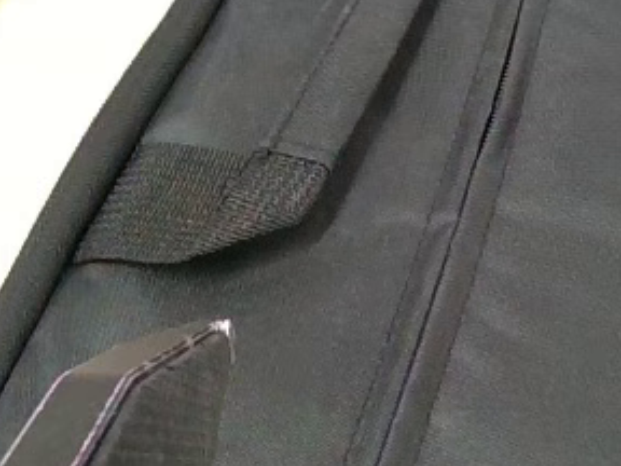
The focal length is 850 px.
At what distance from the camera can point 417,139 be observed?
0.740ft

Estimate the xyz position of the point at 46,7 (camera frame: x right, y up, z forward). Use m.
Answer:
(-0.079, 0.068, 0.277)

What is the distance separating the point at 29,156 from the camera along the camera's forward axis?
0.241m

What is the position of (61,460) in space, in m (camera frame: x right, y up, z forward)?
(-0.020, -0.018, 0.070)

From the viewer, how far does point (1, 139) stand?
0.245m

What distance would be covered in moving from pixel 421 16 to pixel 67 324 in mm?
132

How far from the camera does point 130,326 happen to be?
0.203 meters

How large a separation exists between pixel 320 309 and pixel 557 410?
59mm

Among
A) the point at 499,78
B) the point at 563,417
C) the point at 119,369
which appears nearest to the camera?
the point at 119,369

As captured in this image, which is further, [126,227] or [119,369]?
[126,227]

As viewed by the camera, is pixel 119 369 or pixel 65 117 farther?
pixel 65 117

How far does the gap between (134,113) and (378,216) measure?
0.255 ft

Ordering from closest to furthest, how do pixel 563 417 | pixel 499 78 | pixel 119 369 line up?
pixel 119 369 → pixel 563 417 → pixel 499 78

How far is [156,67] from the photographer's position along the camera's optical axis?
254mm

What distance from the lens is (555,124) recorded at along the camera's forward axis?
224mm

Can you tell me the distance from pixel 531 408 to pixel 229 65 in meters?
0.133

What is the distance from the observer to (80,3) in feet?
0.907

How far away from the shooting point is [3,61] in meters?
0.264

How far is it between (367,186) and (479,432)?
7.2cm

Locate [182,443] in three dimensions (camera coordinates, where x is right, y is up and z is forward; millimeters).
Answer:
(-13, -22, 89)

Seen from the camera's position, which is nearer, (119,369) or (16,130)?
(119,369)

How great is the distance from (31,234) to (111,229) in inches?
0.71

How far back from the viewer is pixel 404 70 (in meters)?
0.241
